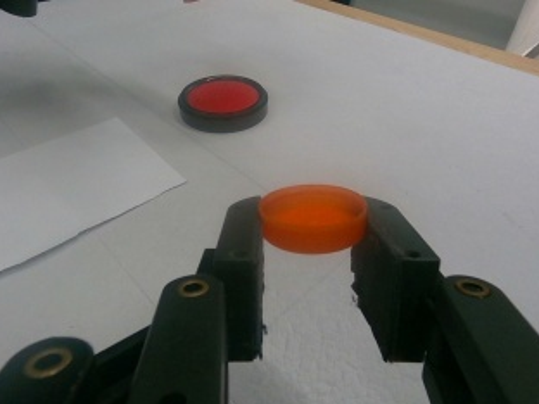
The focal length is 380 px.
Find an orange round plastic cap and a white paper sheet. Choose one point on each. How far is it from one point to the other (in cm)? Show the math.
Orange round plastic cap: pixel (313, 214), depth ≈ 11.4 cm
White paper sheet: pixel (7, 209), depth ≈ 21.5 cm
Difference across the image ≈ 16.6 cm
Depth difference = 21.5 - 11.4 = 10.1 cm
Straight-line distance = √(difference across the image² + depth difference²) = √(16.6² + 10.1²) = 19.4 cm
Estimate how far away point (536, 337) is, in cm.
5.7
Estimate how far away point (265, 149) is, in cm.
26.0
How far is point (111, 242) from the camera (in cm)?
19.8
